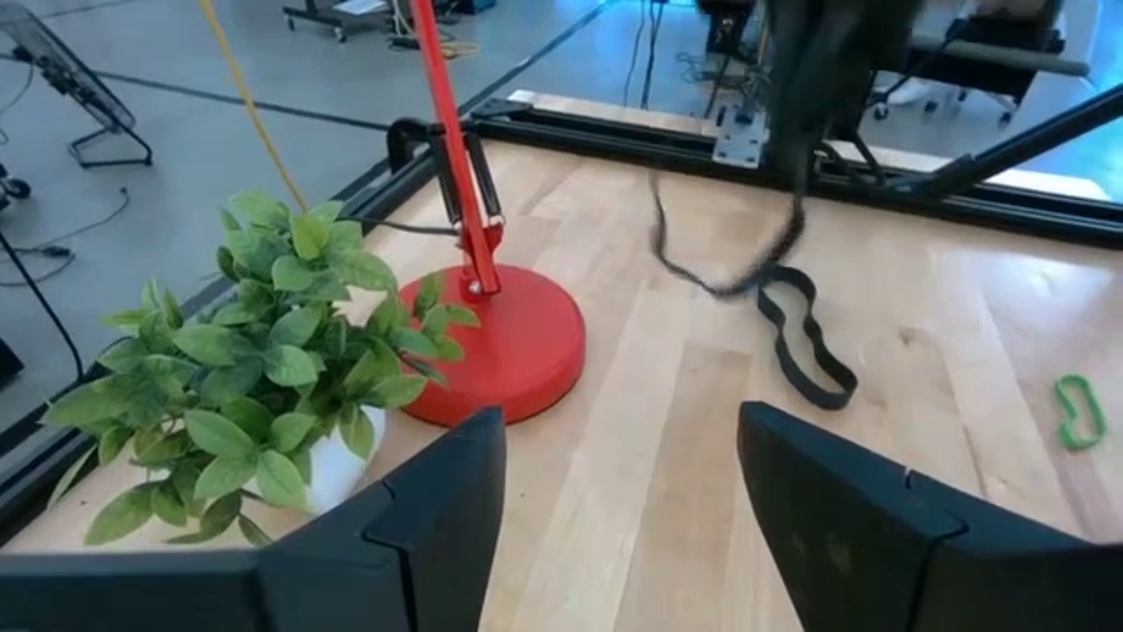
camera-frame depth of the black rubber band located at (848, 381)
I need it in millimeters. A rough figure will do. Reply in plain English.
385 mm or so.
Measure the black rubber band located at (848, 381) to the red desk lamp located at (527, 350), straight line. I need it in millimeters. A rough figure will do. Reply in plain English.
About 219 mm apart.
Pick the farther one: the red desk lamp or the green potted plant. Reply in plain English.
The farther one is the red desk lamp.
